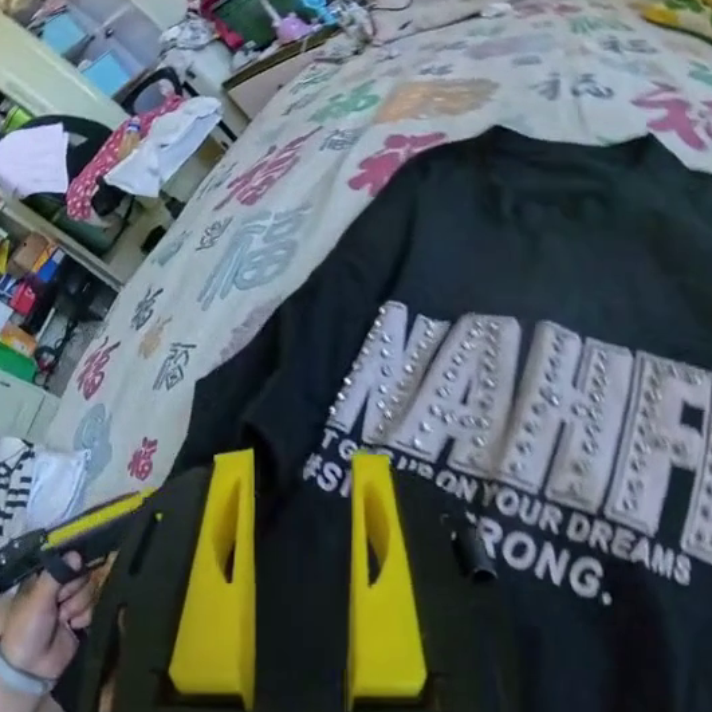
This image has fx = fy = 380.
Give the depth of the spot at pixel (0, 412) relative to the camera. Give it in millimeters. 1441 mm
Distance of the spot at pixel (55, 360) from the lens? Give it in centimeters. 203.8 cm
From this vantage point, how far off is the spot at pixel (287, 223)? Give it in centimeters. 47.8 cm
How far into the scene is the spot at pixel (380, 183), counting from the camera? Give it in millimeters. 437 mm
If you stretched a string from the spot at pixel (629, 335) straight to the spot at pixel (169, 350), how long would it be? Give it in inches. 18.6 in
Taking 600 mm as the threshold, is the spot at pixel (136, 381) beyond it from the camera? no
